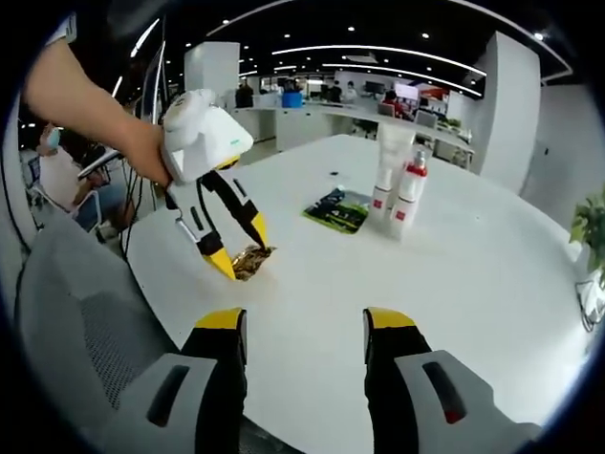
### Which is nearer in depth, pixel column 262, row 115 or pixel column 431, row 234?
Pixel column 431, row 234

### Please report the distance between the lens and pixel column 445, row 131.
330.0 centimeters

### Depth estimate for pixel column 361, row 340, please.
19.7 centimeters

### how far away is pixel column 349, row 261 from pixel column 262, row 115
363.5 centimeters

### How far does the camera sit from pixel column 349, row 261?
30.0 centimeters

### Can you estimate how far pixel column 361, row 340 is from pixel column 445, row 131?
495.3 centimeters

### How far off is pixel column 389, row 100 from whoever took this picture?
349.1 centimeters

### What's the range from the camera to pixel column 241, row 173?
57.4 centimeters

